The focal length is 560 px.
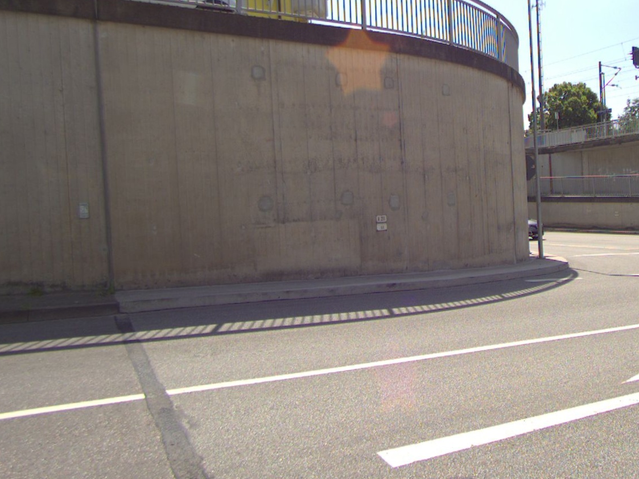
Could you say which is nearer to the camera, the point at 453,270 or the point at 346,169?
the point at 346,169

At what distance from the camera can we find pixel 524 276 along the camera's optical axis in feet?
36.4

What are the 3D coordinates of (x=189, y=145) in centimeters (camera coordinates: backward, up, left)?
(-927, 145, 205)

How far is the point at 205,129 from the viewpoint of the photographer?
936 centimetres

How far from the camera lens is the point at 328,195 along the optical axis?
10.3 m

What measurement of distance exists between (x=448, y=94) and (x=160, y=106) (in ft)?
19.3

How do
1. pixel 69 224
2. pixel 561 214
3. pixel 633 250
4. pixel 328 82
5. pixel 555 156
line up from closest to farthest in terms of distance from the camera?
pixel 69 224, pixel 328 82, pixel 633 250, pixel 561 214, pixel 555 156

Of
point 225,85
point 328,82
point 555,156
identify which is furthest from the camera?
point 555,156

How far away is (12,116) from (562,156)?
125 ft

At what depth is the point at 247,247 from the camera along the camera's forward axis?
32.1 ft

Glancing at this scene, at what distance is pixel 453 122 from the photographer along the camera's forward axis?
11.8 m

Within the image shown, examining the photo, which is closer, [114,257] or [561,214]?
[114,257]

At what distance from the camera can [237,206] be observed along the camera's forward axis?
31.7ft

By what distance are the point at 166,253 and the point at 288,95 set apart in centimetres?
329

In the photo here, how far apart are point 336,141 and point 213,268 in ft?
10.1

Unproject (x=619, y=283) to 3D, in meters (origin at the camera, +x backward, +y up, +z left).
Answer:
(-9.99, -0.82, -5.67)

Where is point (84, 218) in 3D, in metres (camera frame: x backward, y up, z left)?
(-8.75, 0.31, 3.39)

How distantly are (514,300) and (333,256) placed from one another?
135 inches

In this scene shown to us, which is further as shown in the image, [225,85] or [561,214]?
[561,214]

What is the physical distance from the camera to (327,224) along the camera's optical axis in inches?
408

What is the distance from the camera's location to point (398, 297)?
347 inches

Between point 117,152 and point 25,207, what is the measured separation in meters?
1.39

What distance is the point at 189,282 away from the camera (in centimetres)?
939
